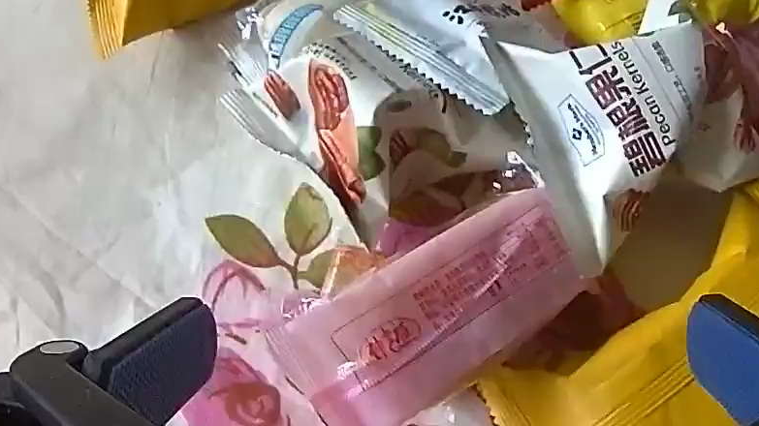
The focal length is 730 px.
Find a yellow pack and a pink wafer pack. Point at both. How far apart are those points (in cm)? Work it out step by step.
Yellow pack: at (658, 377), depth ≈ 17.7 cm
Pink wafer pack: at (435, 311), depth ≈ 18.3 cm
Offset across the image ≈ 6.1 cm
Depth offset = 18.3 − 17.7 = 0.6 cm
Straight-line distance = √(offset across the image² + depth offset²) = √(6.1² + 0.6²) = 6.1 cm
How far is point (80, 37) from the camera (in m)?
0.29
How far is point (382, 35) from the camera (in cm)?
23.1
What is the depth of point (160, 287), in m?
0.22
